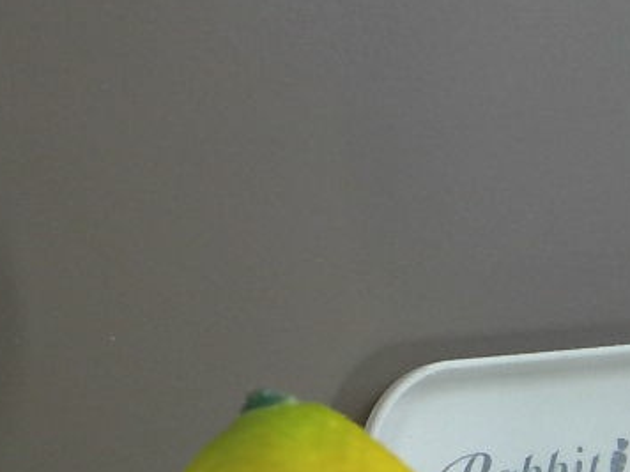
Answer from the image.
Which of the point at (418, 184) and the point at (46, 258) is at the front, depth-wise?
point at (46, 258)
distance from the point at (46, 258) to the point at (551, 218)? I need it in centimeters. Number only.
19.2
Check whether the distance from the camera to the point at (551, 218) is below 16 centimeters.
No
Q: distance between the point at (299, 172) and the point at (68, 435)? I need it in centimeters. Number only.
11.7
I want to know how far the point at (68, 435) is from the camera. I need it in centimeters. Number only.
25.6
